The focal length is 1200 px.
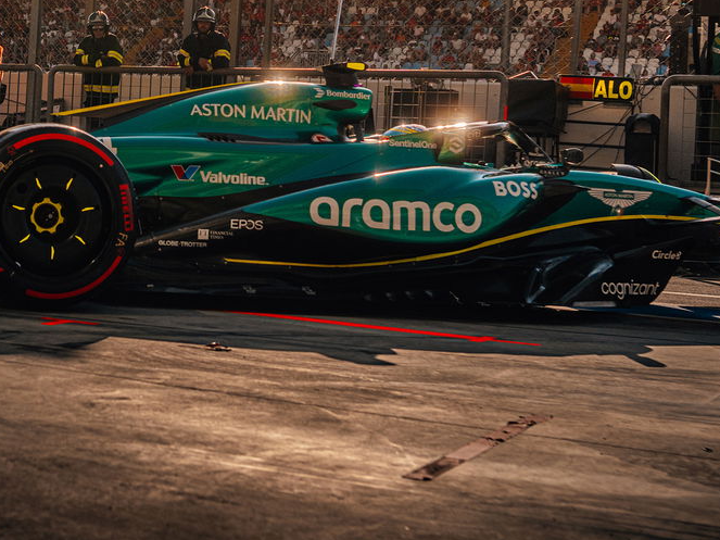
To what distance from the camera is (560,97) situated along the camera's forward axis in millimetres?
14489

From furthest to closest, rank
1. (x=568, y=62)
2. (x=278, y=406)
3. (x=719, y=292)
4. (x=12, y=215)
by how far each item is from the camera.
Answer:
(x=568, y=62) > (x=719, y=292) > (x=12, y=215) > (x=278, y=406)

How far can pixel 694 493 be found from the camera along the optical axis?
3080 millimetres

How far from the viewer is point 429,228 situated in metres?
6.63

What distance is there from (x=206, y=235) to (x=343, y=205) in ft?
2.52

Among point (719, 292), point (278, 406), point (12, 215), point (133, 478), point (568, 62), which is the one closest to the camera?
point (133, 478)

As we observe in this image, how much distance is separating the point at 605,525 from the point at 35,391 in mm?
1939

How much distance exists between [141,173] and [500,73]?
5858 millimetres

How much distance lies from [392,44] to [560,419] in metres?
14.0

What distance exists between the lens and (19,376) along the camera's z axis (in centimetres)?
407

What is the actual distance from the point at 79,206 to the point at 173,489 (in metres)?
3.50

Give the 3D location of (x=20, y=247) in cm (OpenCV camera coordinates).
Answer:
(-170, -11, 599)

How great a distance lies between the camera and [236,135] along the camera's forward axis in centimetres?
687

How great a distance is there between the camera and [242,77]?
12775mm

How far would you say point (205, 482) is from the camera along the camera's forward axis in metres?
2.88

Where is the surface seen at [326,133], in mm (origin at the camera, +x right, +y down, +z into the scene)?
(-197, -798, 7020)

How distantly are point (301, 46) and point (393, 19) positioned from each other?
1.44m

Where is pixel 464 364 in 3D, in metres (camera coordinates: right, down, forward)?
(0.43, 0.39, 4.92)

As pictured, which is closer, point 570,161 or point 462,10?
point 570,161

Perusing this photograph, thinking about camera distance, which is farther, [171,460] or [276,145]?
[276,145]

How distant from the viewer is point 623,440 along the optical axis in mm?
3649

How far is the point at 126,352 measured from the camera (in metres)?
4.73

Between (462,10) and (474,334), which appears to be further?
(462,10)
